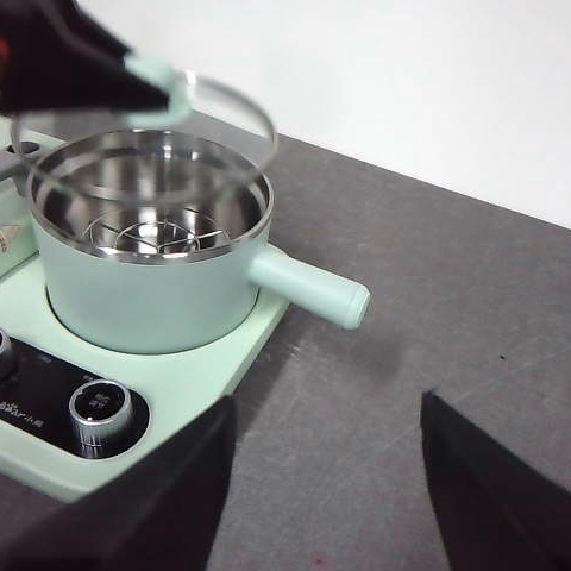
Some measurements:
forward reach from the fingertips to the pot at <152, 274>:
19.5 centimetres
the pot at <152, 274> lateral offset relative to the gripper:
left by 10.4 centimetres
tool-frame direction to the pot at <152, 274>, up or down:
down
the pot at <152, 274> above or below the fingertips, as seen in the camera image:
above
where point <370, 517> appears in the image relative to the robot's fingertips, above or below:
below
